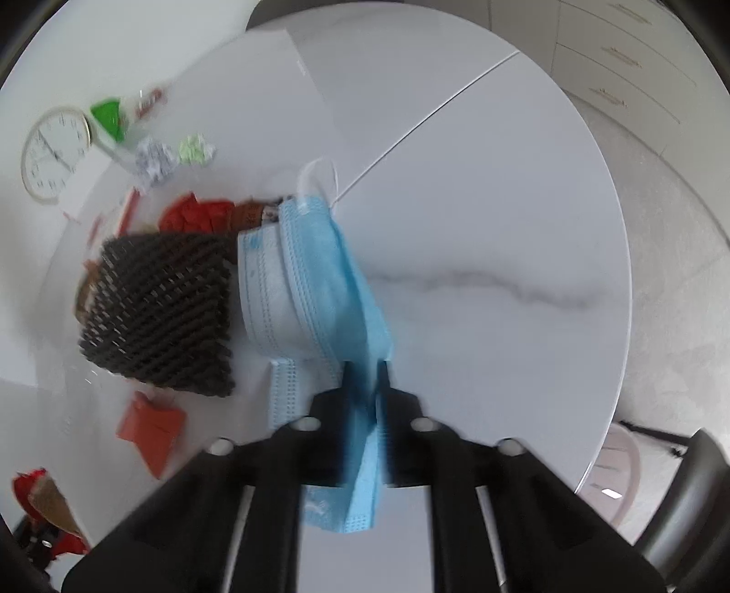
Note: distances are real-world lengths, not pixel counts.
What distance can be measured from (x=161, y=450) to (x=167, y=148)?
0.313 meters

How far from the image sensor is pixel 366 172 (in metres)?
0.172

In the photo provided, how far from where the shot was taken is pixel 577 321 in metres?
0.115

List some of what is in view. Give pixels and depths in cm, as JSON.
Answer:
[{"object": "blue face mask", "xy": [319, 273], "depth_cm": 12.4}]

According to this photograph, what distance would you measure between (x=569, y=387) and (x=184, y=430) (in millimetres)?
240

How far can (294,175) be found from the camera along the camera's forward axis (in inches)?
7.41

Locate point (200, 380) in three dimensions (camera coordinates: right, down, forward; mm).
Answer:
(-94, 45, 138)

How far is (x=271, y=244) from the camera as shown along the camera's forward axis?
131 millimetres

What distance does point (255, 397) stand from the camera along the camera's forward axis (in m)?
0.149

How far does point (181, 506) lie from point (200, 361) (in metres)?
0.106

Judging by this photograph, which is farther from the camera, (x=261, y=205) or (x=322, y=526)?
(x=261, y=205)

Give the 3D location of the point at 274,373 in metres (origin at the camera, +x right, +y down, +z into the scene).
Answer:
(-0.049, 0.039, 0.144)

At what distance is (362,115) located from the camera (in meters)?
0.191

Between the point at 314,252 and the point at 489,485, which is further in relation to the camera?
the point at 314,252

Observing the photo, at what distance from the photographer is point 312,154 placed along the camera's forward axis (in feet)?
0.626

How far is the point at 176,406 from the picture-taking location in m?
0.161
